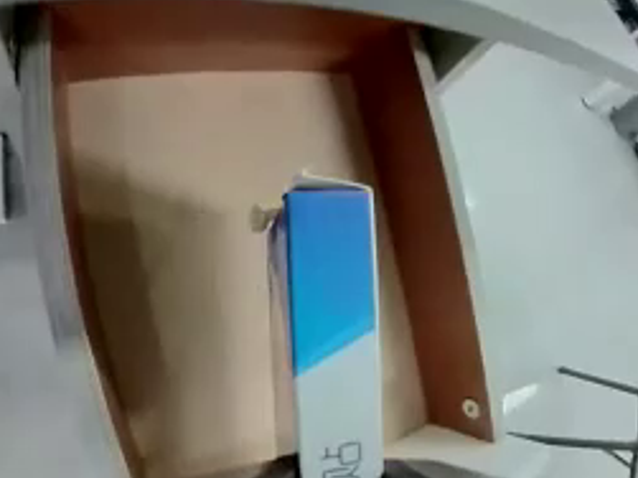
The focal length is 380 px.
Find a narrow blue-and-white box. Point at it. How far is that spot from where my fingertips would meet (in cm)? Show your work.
Where the fingertips would meet: at (353, 451), depth ~ 11.0 cm
Narrow blue-and-white box: at (326, 258), depth ~ 8.9 cm
Ahead = object depth - fingertip depth = 8.9 - 11.0 = -2.1 cm
Right of the fingertips ~ -0.8 cm
Down from the fingertips ~ -5.7 cm
Straight-line distance = sqrt(ahead**2 + right**2 + down**2) = sqrt((-2.1)**2 + (-0.8)**2 + (-5.7)**2) = 6.1 cm
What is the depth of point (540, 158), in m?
1.471
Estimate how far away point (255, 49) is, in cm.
21.2
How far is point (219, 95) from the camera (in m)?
0.224
